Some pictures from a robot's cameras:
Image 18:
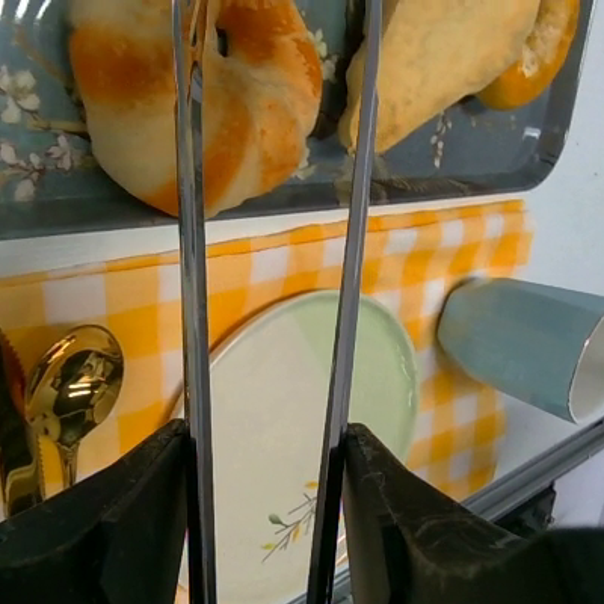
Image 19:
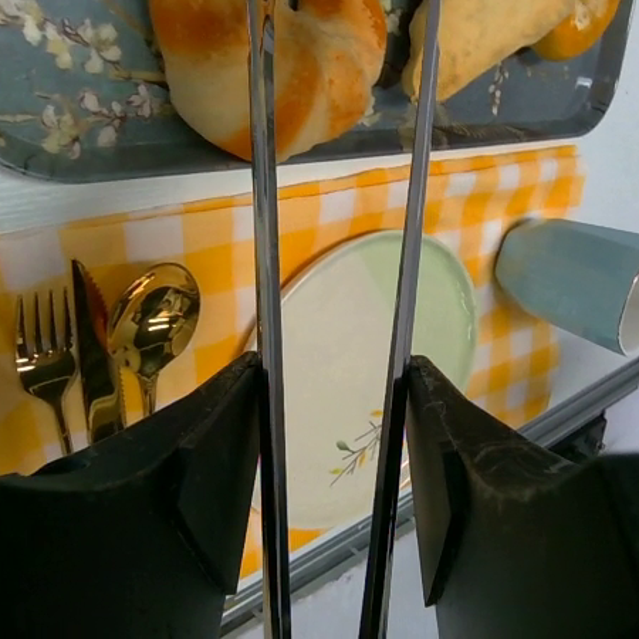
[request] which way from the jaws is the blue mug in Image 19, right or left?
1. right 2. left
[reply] 1.
